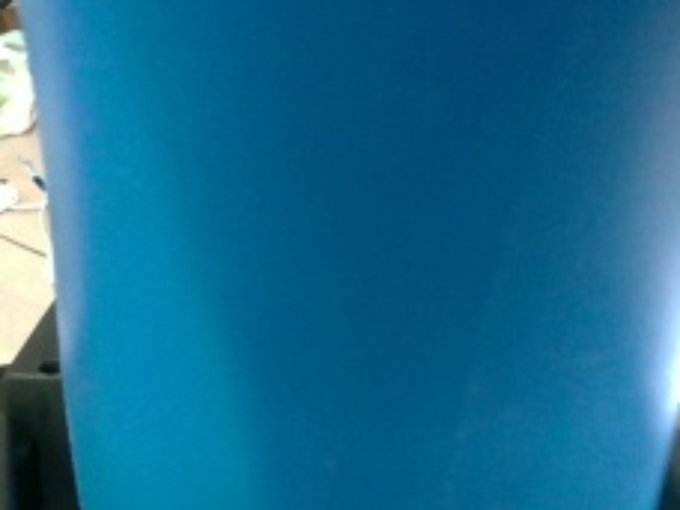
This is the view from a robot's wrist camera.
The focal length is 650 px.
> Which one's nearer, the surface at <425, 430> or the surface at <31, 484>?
The surface at <425, 430>
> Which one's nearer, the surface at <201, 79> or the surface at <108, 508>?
The surface at <201, 79>
